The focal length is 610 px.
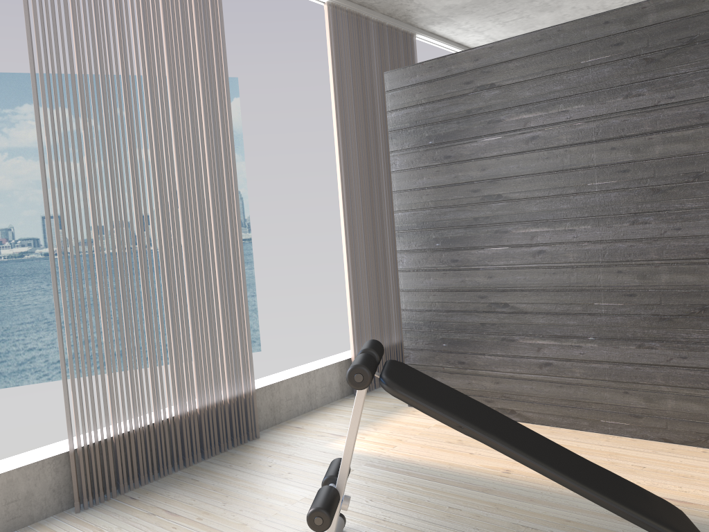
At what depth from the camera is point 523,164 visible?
3360 millimetres

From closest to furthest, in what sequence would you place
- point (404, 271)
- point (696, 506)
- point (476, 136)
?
point (696, 506)
point (476, 136)
point (404, 271)

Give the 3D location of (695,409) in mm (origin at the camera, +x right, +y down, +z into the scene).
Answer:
(1633, 685, 2940)

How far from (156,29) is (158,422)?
6.51 ft

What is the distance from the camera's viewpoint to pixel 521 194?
11.1 feet

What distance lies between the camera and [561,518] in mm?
2356

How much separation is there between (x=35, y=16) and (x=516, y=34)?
4.02 meters

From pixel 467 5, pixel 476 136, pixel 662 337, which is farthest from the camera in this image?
pixel 467 5

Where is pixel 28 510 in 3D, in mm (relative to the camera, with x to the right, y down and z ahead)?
(-1407, 1057, 2651)

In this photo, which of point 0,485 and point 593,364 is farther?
point 593,364

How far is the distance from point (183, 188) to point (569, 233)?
2.06m

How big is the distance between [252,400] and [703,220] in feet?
8.35

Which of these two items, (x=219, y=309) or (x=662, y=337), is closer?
(x=662, y=337)

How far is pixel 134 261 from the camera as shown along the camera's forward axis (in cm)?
299

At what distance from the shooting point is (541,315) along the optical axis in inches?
133

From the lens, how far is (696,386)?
2930 millimetres

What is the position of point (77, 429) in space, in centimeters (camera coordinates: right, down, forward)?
(-124, 73, 275)

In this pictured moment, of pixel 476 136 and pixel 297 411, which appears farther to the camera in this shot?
pixel 297 411

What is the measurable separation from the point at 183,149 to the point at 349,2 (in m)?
1.82

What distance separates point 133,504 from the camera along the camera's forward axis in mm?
2785

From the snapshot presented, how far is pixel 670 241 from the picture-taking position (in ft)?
9.65

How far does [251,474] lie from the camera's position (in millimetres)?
3040

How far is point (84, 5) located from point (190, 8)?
24.3 inches
